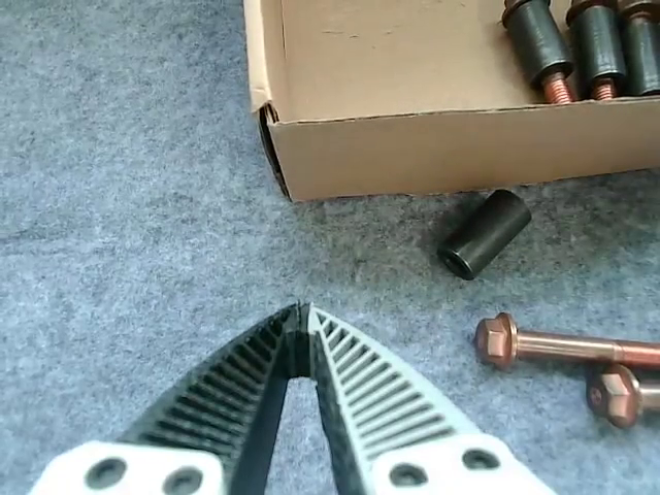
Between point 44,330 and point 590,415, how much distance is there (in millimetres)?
203

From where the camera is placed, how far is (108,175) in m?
0.20

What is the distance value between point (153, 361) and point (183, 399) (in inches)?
3.68

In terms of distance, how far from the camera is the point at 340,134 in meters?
0.14

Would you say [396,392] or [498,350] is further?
[498,350]

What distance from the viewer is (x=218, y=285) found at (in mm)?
182

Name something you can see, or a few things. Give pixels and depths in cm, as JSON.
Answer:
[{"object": "bolt heads", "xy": [497, 338], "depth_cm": 15.9}, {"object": "loose sleeve", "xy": [486, 234], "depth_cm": 16.8}]

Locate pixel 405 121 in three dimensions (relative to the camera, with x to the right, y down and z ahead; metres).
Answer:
(0.022, -0.037, 0.137)

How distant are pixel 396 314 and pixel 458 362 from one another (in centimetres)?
2.8

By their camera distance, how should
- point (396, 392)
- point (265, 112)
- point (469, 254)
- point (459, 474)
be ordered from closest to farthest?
point (459, 474) → point (396, 392) → point (265, 112) → point (469, 254)

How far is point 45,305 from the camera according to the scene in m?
0.18

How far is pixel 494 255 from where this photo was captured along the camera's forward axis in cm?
16.9

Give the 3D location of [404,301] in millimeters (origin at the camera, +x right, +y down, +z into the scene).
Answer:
(29, 21, 177)

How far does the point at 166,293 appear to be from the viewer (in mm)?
182

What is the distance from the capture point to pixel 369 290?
0.18 meters

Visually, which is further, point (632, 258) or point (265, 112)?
point (632, 258)

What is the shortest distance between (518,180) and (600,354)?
0.229ft

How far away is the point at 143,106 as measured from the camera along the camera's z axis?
21.1 cm
